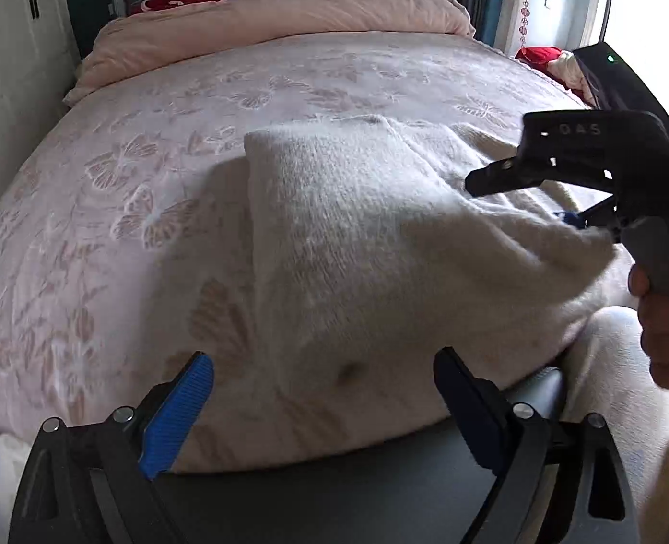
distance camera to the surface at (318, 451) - 16cm
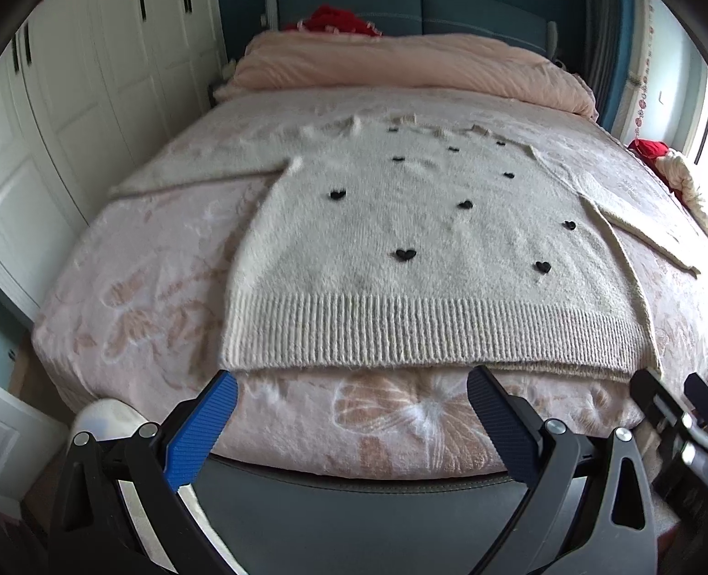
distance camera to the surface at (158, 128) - 104cm
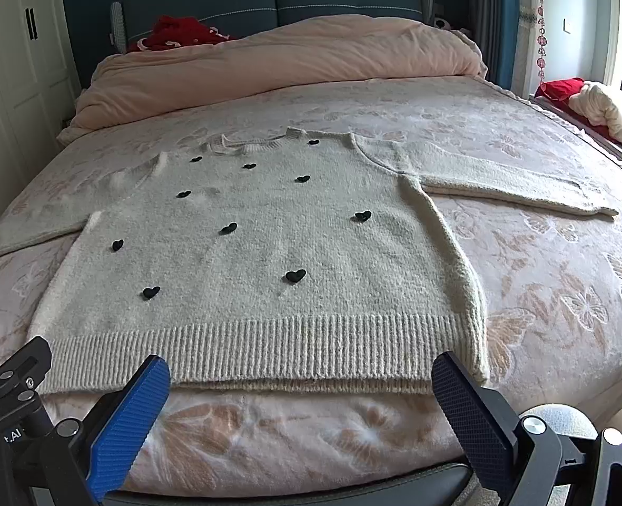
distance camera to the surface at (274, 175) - 51cm
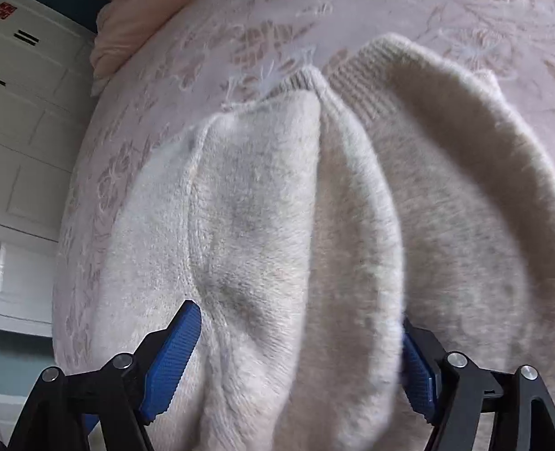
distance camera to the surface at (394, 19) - 21cm
